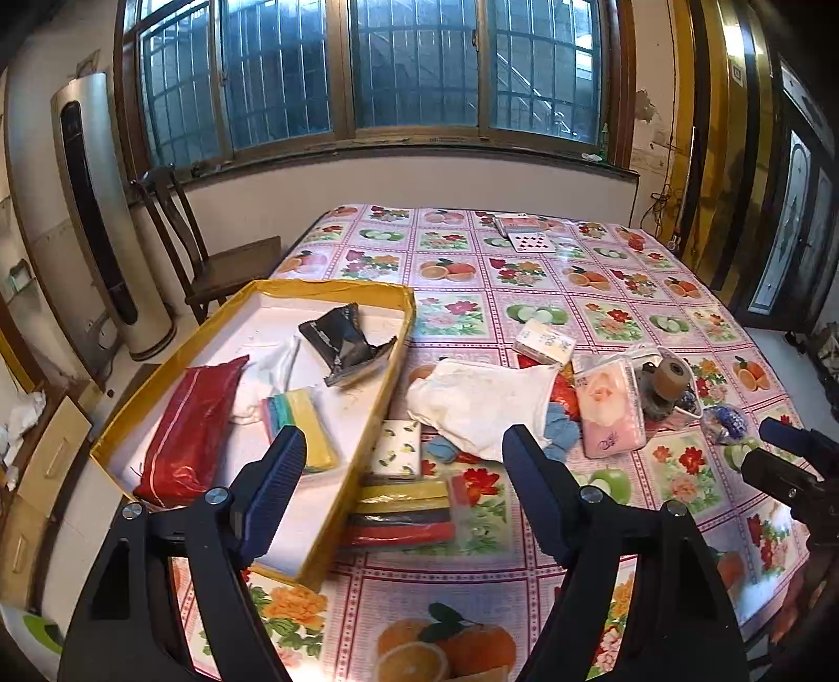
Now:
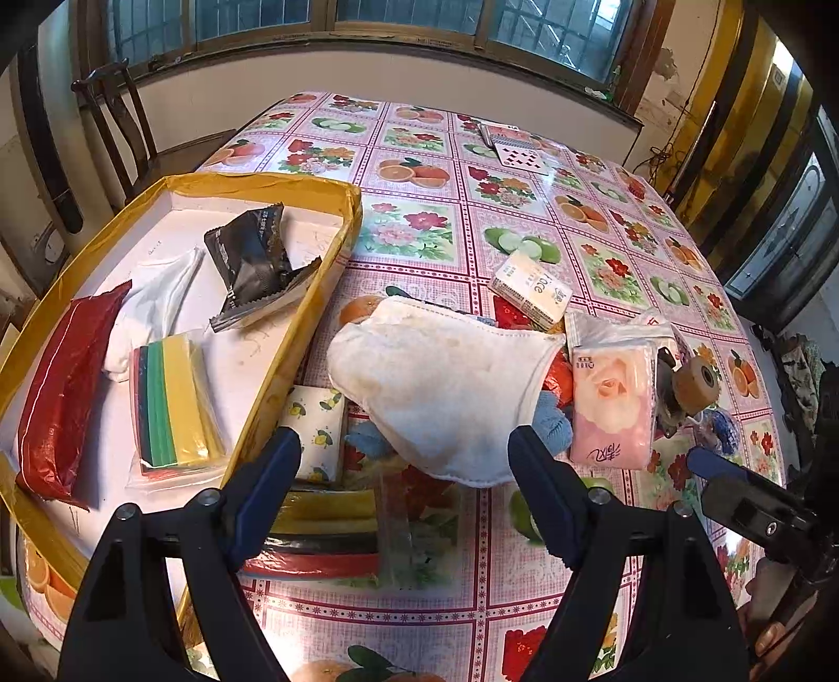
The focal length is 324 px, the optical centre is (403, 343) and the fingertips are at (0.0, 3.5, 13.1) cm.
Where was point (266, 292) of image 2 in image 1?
[362, 360]
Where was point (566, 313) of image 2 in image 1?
[572, 358]
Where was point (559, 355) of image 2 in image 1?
[564, 381]
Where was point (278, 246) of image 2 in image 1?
[361, 333]
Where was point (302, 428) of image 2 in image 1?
[392, 444]
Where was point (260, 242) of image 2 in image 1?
[353, 328]
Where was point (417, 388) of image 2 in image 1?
[469, 408]
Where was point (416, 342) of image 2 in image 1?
[465, 382]
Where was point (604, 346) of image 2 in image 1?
[593, 368]
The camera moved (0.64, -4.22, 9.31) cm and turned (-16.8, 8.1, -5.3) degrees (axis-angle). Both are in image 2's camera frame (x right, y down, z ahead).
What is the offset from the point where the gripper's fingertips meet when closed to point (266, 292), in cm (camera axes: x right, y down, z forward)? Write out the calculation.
Same point in image 1: (362, 360)
Lens distortion: too large to triangulate
Estimated depth: about 17.0 cm
Right of the camera: about -7.7 cm
Down from the camera: about -2.9 cm
Offset = (right, down, depth) - fingertips = (-7.7, -2.9, 17.0) - (0.0, 3.5, 13.1) = (-7.7, -6.4, 3.9) cm
Between the fingers? no
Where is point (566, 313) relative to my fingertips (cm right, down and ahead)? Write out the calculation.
Same point in image 1: (572, 358)
Lens distortion: too large to triangulate
Estimated depth: about 25.3 cm
Right of the camera: about 14.0 cm
Down from the camera: about -2.6 cm
Offset = (right, down, depth) - fingertips = (14.0, -2.6, 25.3) - (0.0, 3.5, 13.1) = (14.0, -6.1, 12.2) cm
Between the fingers? no
